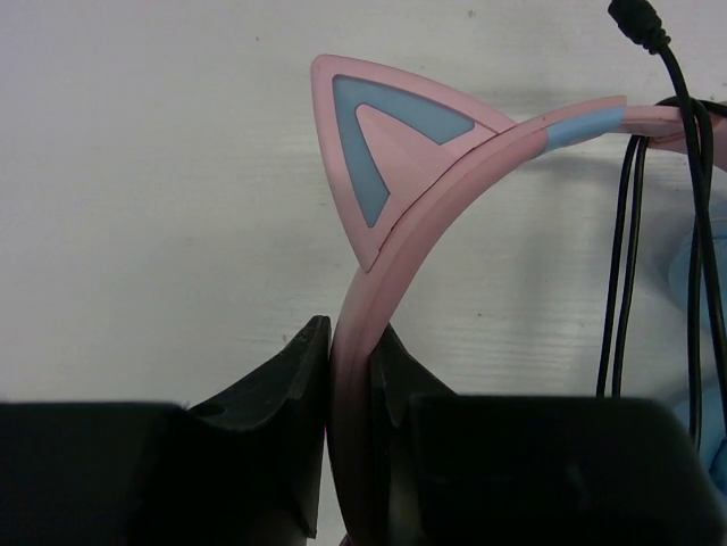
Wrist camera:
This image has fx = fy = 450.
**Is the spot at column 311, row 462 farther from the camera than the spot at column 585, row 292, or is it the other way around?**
the spot at column 585, row 292

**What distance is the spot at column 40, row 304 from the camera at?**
roughly 21.7 cm

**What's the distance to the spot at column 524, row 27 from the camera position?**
roughly 18.0 cm

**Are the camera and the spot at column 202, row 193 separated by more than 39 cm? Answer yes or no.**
no

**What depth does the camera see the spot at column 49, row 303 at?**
roughly 21.7 cm

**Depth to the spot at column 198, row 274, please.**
roughly 20.7 cm

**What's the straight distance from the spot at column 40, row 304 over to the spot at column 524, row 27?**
roughly 25.7 cm

